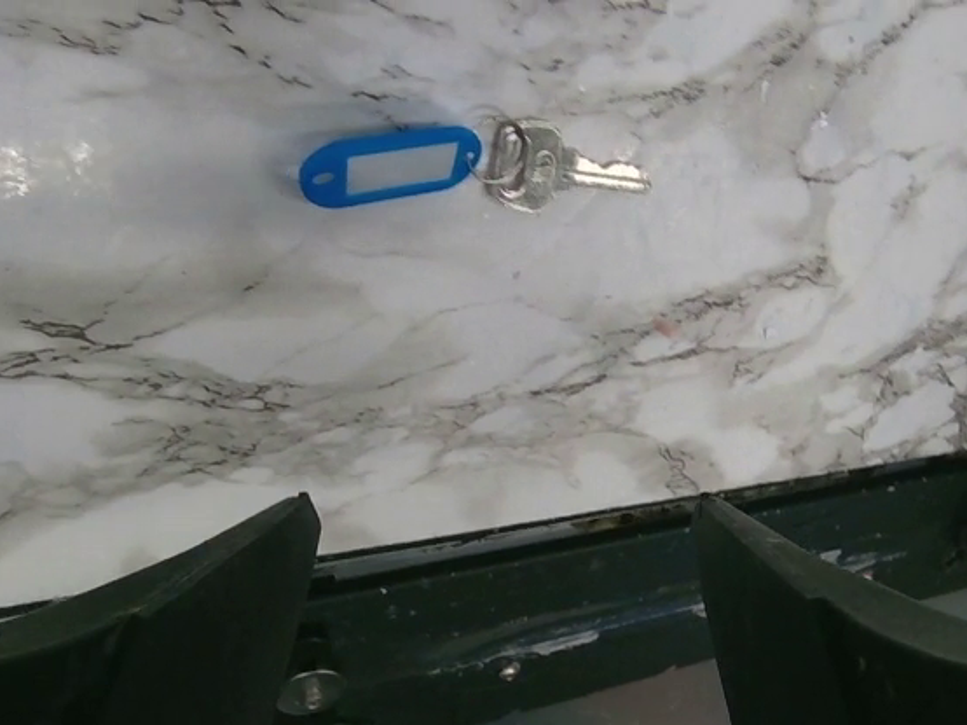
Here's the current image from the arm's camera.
### If some code reports x(the key at column 533, row 165) < x(the blue tag at column 381, row 166) for this photo, which way across the image, left or right, does its x-axis run?
Left.

### If a tape measure were stretched from the blue tag at column 381, row 166 to the key at column 533, row 165, which way would it unroll in the image, left or right?
Right.

